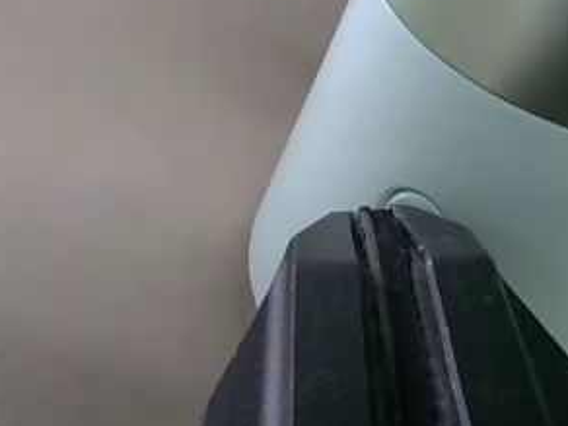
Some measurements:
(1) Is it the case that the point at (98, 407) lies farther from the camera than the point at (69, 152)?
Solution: Nope.
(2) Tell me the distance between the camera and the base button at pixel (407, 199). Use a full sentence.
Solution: The camera is 10.6 centimeters from the base button at pixel (407, 199).
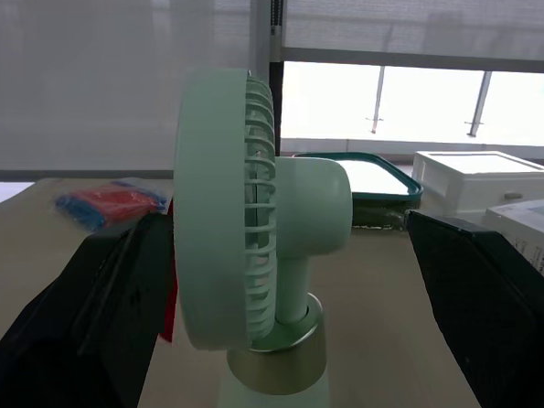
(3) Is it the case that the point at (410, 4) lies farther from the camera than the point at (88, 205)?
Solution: Yep.
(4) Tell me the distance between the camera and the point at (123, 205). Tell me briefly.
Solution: The camera is 52.2 centimeters from the point at (123, 205).
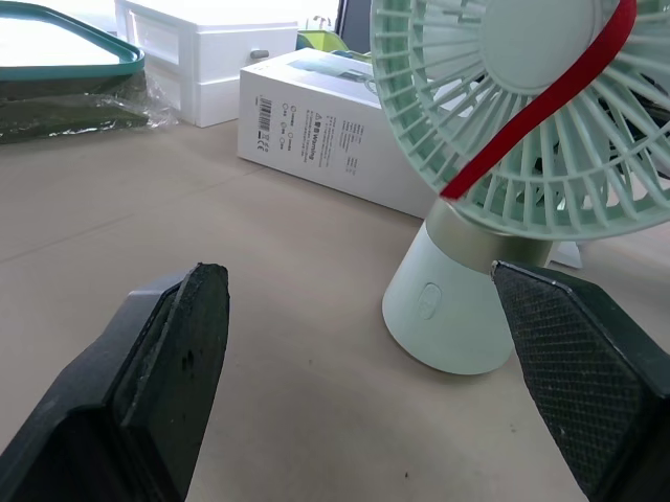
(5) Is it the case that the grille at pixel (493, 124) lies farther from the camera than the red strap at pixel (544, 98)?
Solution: Yep.
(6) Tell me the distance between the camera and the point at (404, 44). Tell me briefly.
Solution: The camera is 17.3 centimeters from the point at (404, 44).
